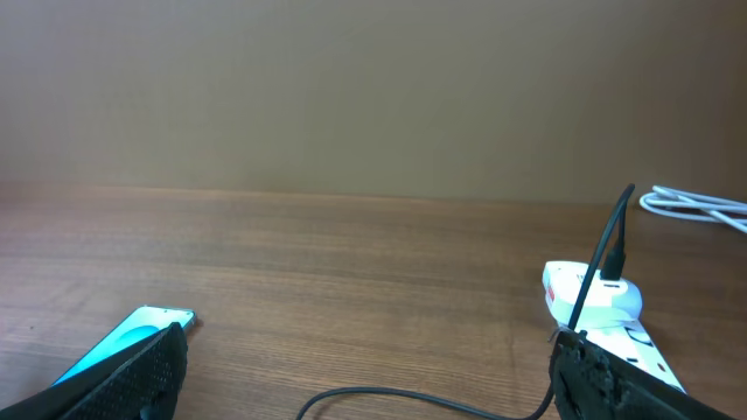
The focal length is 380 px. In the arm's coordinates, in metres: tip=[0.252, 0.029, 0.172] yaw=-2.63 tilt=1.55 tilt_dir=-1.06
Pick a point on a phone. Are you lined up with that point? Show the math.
Phone: at (148, 319)
Spot straight below the gripper: below the image
Gap right in the image ≈ -0.224 m
Gap up in the image ≈ 0.214 m
Image right, in the arm's axes = (cos(yaw), sin(yaw)) = (cos(-2.63), sin(-2.63)) = (-0.872, -0.490)
Image up, in the arm's axes = (-sin(yaw), cos(yaw)) = (0.490, -0.872)
Move = gap right · image right + gap up · image up = -0.224 · (-0.872, -0.490) + 0.214 · (0.490, -0.872) = (0.300, -0.077) m
Goal = tip + move = (0.252, 0.029) + (0.300, -0.077) = (0.552, -0.048) m
Distance to move = √(0.300² + (-0.077)²) = 0.310 m
Lined up (within 0.02 m)? 0.310 ≥ 0.02, so no
